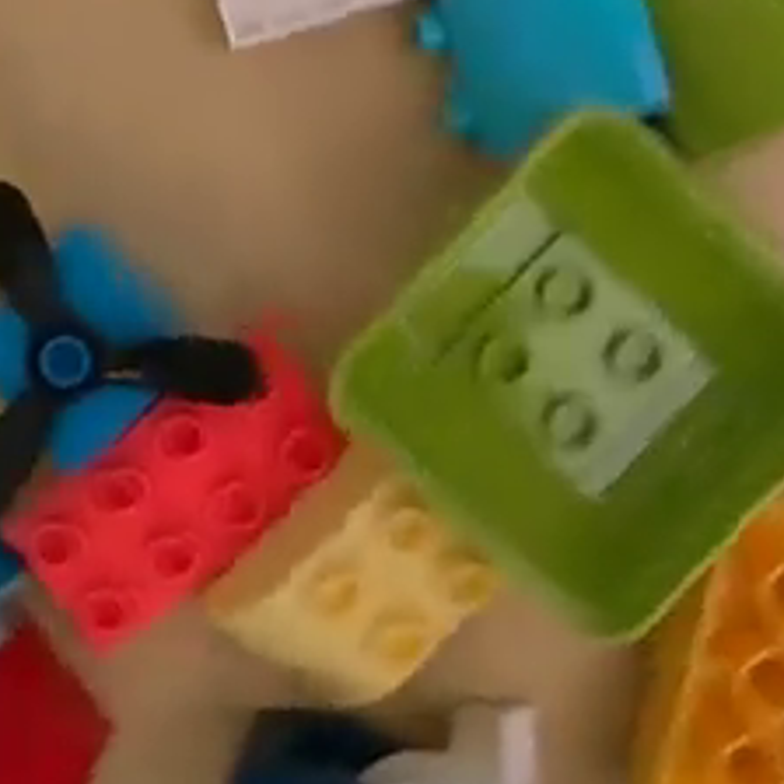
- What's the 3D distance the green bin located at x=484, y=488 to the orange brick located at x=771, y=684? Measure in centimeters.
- ~6.8 cm
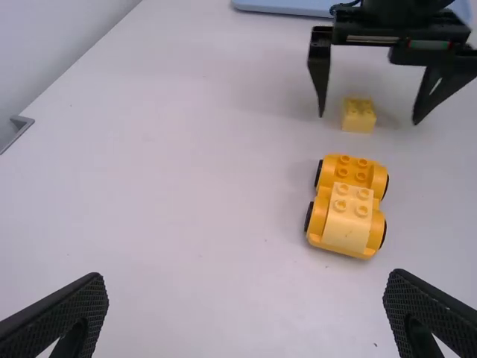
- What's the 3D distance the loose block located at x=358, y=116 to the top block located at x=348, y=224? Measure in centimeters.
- ~14.4 cm
